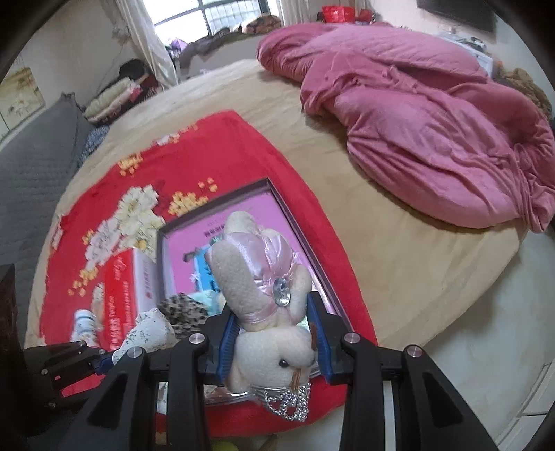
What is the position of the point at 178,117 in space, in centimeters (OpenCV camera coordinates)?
(-42.3, -54.8, 74.3)

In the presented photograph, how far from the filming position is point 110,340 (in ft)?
0.629

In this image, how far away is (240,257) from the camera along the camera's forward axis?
0.095m

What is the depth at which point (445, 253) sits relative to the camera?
0.260 metres

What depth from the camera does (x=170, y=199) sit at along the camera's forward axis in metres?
0.434

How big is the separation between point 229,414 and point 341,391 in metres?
0.146

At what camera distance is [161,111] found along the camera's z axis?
89.2 cm

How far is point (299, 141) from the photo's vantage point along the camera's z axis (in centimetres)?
46.5

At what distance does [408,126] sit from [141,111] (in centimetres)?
157.3

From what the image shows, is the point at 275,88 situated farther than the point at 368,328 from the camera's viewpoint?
Yes

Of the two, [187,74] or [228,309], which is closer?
[228,309]

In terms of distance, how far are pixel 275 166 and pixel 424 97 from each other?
0.339 metres

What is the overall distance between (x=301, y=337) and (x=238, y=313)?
0.031 metres

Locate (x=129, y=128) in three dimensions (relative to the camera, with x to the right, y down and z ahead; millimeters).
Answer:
(-852, -669, 896)

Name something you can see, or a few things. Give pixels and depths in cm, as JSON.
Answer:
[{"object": "plush rabbit", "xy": [264, 288], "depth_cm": 9.7}, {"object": "bed", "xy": [382, 222], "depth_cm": 30.8}, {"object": "red blanket", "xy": [215, 139], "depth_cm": 51.8}, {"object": "pink quilt", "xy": [434, 121], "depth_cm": 24.4}]

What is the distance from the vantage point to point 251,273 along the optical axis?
0.316ft

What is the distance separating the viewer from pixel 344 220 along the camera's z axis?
0.323 meters

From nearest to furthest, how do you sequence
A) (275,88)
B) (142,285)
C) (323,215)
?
(142,285) → (323,215) → (275,88)
